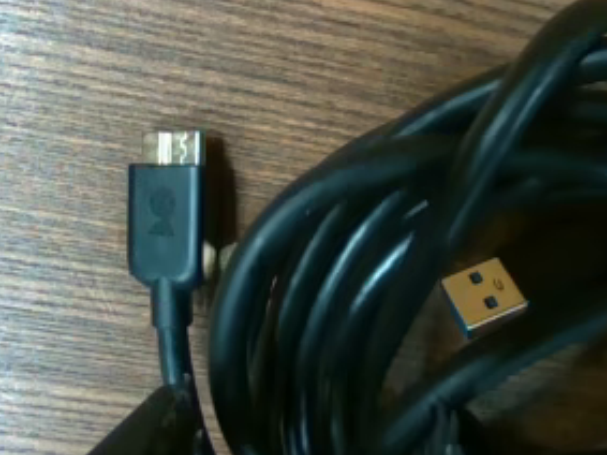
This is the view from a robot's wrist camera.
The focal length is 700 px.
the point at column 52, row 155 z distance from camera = 12.8 centimeters
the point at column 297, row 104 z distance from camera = 12.8 centimeters
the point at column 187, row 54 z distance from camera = 12.4 centimeters
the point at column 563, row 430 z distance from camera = 14.9 centimeters
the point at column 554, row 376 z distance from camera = 14.7 centimeters
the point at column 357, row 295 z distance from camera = 10.1 centimeters
